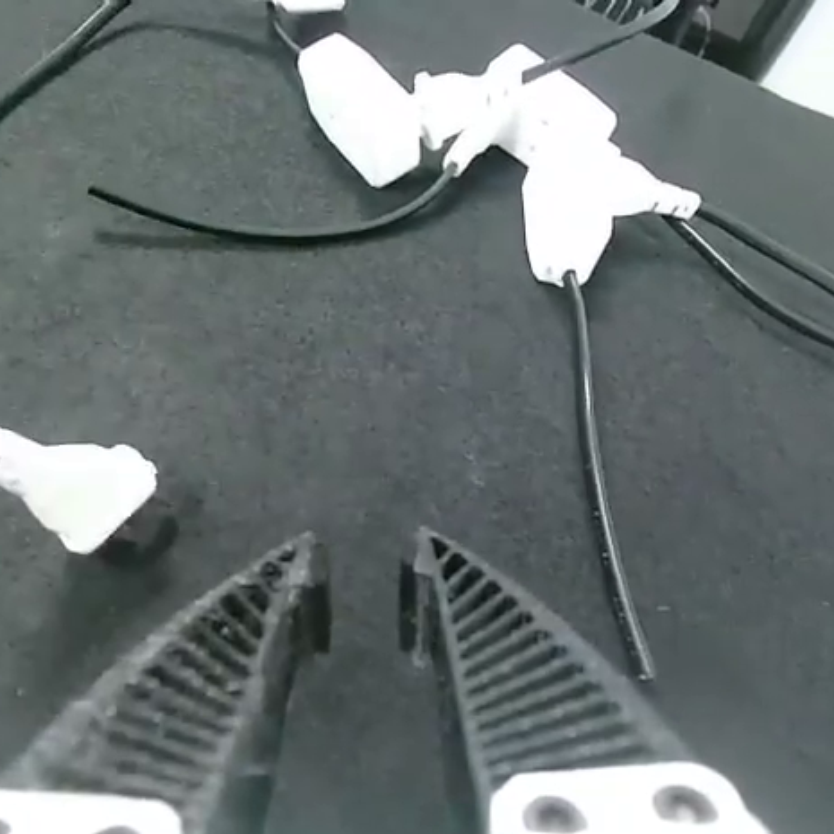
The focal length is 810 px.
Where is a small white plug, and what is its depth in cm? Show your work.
Location: (370, 117)
Opposite edges: (310, 47), (414, 168)
Size in the image = √((414 − 310)² + (168 − 47)²) = 160 px
Actual size ≈ 5.2 cm
Depth = focal length × actual size ÷ size in the image = 810 × 5.2 ÷ 160 = 26.3 cm
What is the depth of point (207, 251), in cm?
23.9
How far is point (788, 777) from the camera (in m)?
0.188
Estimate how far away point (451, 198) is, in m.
0.272
